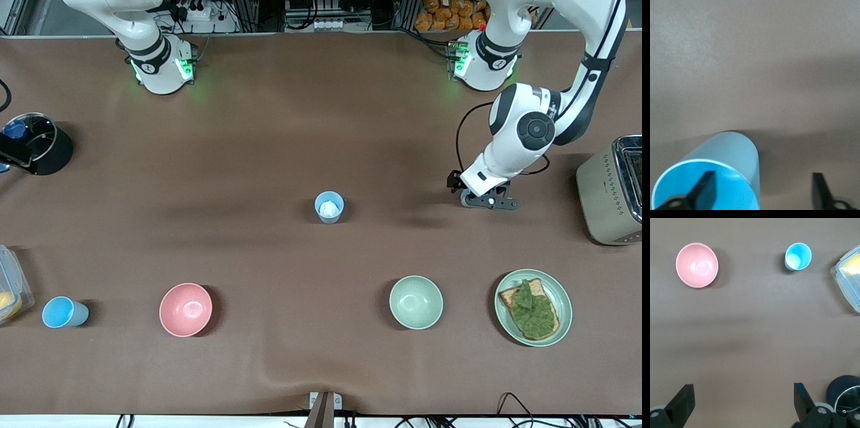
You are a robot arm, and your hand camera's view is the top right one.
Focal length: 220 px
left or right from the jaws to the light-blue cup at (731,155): left
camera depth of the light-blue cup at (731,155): 16 cm
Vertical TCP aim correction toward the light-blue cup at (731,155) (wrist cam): up
